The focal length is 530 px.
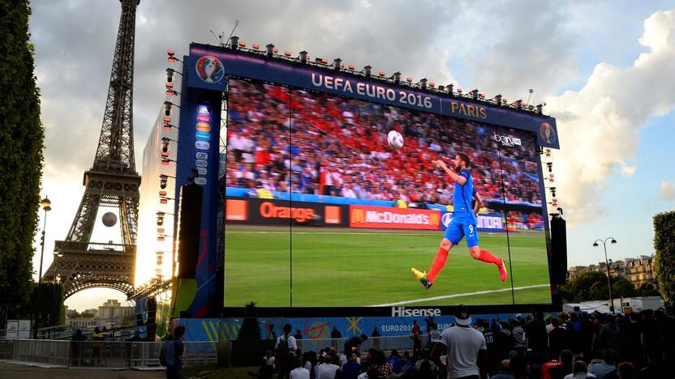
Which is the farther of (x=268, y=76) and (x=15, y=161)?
(x=268, y=76)

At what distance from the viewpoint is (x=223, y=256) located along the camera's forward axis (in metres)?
23.6

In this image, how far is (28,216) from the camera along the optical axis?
62.1ft

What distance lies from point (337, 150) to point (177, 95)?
8.44 metres

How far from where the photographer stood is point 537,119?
1396 inches

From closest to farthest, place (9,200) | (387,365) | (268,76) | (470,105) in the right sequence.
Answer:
(387,365) < (9,200) < (268,76) < (470,105)

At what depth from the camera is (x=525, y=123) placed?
34719 mm

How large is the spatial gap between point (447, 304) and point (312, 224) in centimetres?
848

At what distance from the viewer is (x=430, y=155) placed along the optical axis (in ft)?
96.3

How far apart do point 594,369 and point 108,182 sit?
64.2 meters

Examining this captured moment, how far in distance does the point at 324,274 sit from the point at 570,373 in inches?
723

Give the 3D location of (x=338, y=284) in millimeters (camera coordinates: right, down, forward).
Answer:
(56, 4404, 24453)

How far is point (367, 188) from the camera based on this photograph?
26.4 meters

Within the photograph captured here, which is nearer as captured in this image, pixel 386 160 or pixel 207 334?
pixel 207 334

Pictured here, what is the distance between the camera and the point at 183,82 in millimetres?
25391

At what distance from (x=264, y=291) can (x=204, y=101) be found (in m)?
9.51

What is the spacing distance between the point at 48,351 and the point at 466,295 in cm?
1945

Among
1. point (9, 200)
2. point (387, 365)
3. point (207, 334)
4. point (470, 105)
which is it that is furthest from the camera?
point (470, 105)

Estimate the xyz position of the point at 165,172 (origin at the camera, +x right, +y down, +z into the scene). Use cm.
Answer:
(-890, -90, 2731)

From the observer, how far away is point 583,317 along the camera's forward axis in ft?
40.0

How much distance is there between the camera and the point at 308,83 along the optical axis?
88.7 feet

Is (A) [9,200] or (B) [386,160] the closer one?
(A) [9,200]

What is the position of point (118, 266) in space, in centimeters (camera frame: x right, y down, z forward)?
(-2504, 878, 6062)
